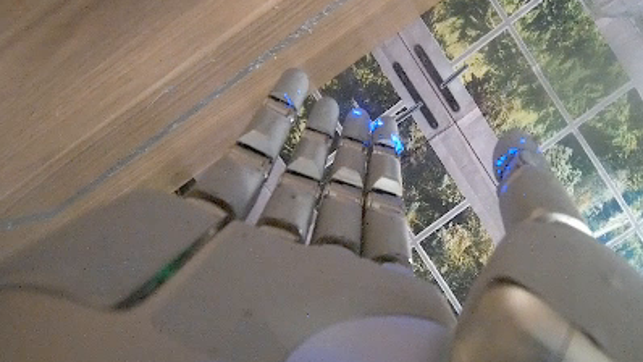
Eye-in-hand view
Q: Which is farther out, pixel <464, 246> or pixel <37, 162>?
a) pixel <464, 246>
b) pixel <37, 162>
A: a
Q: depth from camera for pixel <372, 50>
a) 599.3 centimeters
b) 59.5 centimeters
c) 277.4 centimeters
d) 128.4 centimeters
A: b
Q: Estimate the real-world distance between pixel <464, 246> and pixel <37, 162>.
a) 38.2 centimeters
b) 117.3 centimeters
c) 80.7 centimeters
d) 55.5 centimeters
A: d
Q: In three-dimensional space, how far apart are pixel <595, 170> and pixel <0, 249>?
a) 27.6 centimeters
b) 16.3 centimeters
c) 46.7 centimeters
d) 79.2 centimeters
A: d
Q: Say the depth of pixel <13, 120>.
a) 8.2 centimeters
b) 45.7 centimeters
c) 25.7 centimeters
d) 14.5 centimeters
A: c
